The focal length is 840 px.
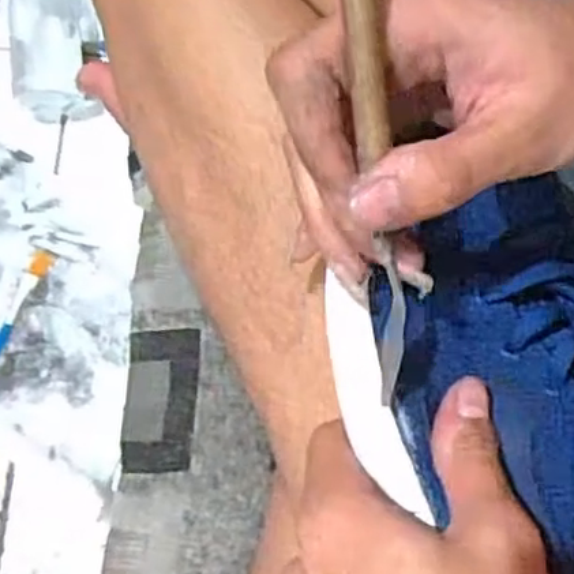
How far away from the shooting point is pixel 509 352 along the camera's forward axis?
29.6cm

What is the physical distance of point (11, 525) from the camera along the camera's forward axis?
17.78 inches

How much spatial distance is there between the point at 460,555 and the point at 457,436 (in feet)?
0.155

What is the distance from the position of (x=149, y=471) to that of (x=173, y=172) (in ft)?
0.478

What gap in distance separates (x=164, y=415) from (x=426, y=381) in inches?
6.75

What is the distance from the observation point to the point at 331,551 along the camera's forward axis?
0.794 feet

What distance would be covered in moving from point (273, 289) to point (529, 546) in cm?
14.4

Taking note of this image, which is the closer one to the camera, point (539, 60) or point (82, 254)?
point (539, 60)

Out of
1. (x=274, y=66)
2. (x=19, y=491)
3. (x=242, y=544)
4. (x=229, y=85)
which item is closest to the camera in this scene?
(x=274, y=66)

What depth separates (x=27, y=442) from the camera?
0.456 metres

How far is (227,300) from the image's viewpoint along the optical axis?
0.354 meters

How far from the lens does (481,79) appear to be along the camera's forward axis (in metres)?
0.241

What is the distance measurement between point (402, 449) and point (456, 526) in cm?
3.7

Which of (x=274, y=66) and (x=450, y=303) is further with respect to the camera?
(x=450, y=303)

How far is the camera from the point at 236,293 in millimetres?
350

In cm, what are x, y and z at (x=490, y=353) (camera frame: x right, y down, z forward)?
(7.1, 2.3, 29.5)

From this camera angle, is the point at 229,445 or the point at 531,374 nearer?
the point at 531,374

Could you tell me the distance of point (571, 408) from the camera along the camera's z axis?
28.2cm

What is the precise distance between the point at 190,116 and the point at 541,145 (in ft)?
0.533

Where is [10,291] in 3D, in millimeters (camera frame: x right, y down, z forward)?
(-145, 1, 453)

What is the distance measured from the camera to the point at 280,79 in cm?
23.4

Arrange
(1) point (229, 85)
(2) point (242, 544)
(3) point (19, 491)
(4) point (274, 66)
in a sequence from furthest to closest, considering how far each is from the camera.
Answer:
(3) point (19, 491) > (2) point (242, 544) > (1) point (229, 85) > (4) point (274, 66)

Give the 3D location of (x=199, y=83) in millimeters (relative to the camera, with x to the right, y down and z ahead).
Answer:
(-36, -84, 346)
